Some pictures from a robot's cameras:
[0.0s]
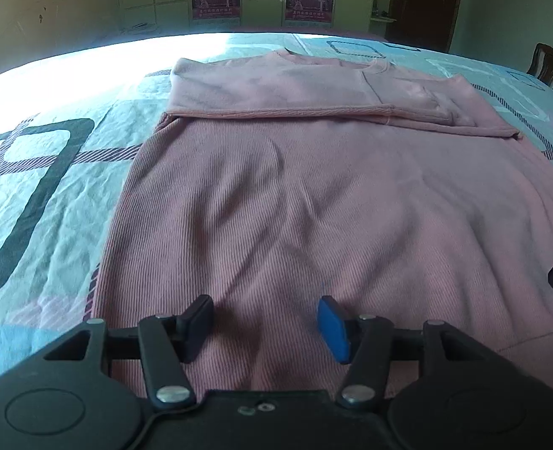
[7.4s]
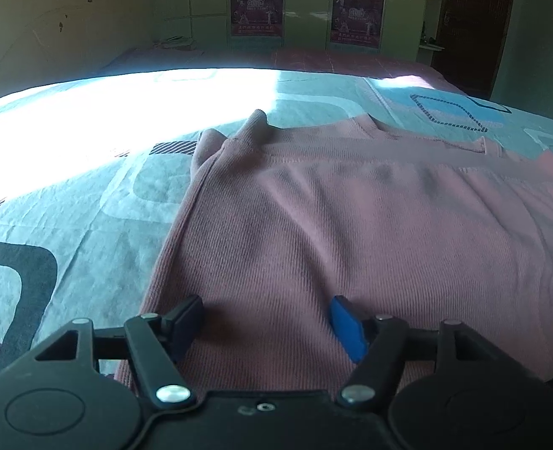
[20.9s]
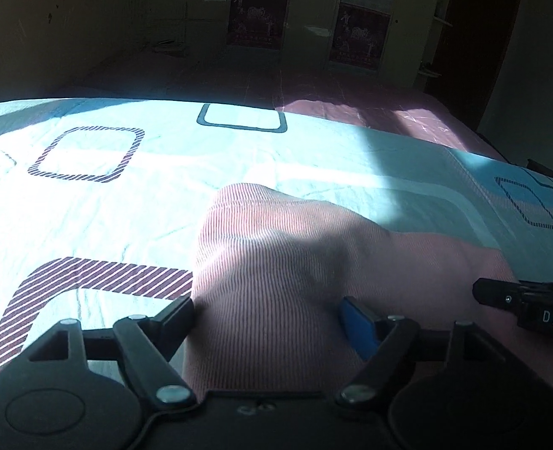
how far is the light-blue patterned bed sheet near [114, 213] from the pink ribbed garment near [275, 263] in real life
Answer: approx. 142 mm
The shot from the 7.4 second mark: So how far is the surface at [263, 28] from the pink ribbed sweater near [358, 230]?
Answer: approx. 2391 mm
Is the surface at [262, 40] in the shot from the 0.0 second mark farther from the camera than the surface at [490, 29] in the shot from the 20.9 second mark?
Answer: no
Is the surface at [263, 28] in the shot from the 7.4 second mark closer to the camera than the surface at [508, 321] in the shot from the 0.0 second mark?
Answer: no
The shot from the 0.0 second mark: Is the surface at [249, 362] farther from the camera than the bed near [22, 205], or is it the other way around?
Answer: the bed near [22, 205]
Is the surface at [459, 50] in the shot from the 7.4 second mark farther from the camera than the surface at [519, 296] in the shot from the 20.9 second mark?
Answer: yes
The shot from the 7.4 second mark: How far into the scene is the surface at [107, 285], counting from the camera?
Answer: approx. 173 mm
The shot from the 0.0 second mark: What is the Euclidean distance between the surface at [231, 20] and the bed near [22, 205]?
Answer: approx. 2576 mm
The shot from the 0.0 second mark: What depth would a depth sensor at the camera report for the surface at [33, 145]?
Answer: approx. 275 mm
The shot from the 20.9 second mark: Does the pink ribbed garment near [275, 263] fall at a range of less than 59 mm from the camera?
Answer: no
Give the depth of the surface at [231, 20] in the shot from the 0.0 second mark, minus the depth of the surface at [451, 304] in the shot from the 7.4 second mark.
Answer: 2018 mm
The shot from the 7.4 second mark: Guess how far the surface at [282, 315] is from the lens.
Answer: approx. 154 mm
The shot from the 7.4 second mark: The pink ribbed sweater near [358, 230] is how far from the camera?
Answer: approx. 199 mm
